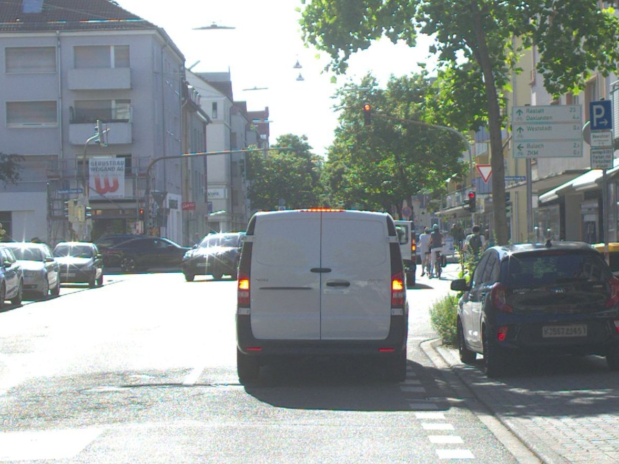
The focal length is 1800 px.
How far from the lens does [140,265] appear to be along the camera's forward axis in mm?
76894

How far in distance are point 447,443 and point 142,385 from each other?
619 cm

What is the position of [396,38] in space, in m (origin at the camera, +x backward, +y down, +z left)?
(-29.17, -3.12, -1.41)

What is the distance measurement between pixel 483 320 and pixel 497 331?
1644mm

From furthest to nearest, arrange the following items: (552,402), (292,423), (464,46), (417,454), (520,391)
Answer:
(464,46)
(520,391)
(552,402)
(292,423)
(417,454)

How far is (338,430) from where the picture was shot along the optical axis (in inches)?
587

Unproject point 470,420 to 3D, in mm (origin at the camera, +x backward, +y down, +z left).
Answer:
(-15898, 1659, -1423)

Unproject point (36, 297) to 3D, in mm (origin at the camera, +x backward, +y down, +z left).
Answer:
(-44366, 1594, 6721)

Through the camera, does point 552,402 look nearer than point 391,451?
No

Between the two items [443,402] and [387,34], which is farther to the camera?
[387,34]

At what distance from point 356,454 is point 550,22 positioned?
44.3ft

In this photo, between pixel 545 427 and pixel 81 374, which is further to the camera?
pixel 81 374

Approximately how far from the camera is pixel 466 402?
18.0 metres

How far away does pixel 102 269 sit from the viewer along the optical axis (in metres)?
58.2

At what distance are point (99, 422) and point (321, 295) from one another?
3.72 metres

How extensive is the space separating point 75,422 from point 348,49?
14.0 m

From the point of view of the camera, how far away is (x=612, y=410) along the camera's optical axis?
53.7 feet

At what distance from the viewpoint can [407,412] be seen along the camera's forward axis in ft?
54.9

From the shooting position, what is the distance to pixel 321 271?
18.8 metres

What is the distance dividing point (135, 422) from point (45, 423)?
2.65 feet

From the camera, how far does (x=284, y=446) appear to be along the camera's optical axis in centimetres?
1368

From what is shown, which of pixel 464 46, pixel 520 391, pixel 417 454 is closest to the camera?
pixel 417 454

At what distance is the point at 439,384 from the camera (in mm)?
19784
